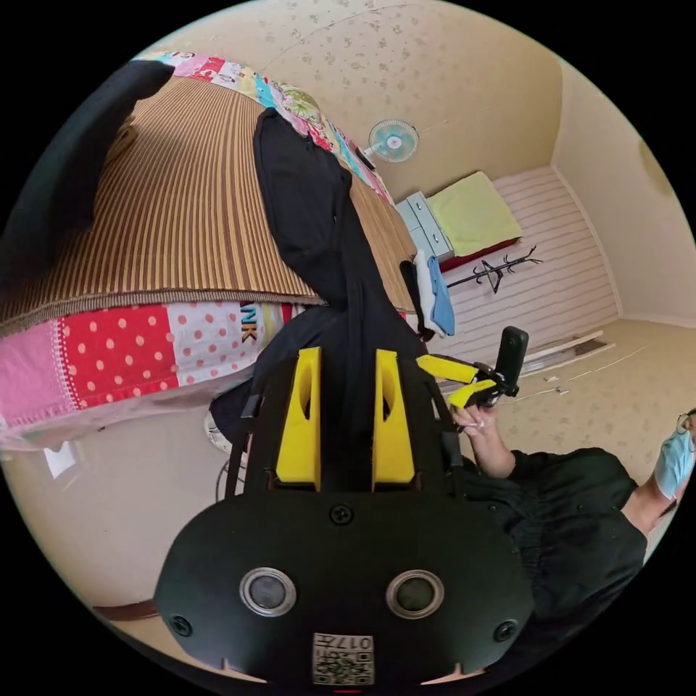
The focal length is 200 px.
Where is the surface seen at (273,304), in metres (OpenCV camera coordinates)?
(-0.113, -0.072, 0.277)

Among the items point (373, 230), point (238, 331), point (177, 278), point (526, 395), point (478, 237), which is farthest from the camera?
point (478, 237)

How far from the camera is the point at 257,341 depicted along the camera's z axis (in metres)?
0.269

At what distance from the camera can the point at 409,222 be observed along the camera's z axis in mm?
2133

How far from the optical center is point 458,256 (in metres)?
2.110

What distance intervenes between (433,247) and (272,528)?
2611mm

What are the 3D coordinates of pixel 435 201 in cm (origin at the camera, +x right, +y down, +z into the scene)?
(105.1, -193.2, 201.1)

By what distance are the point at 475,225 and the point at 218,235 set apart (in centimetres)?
271.1

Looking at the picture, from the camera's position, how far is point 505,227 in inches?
66.65

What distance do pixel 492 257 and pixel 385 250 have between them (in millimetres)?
2251

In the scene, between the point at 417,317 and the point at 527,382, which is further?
the point at 527,382

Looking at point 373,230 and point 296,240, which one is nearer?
point 296,240

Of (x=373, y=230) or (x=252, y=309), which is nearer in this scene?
(x=252, y=309)

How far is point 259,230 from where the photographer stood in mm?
270

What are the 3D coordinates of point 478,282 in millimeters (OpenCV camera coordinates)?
(1662, -947, 2272)

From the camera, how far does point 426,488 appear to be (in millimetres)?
56

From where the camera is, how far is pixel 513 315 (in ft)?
6.999

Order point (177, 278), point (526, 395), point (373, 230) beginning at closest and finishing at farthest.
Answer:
1. point (177, 278)
2. point (373, 230)
3. point (526, 395)

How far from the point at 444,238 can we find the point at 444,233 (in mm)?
105

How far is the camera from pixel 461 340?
2608mm

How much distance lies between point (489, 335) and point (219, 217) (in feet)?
9.754

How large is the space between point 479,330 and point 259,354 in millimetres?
2875

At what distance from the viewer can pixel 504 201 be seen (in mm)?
1776
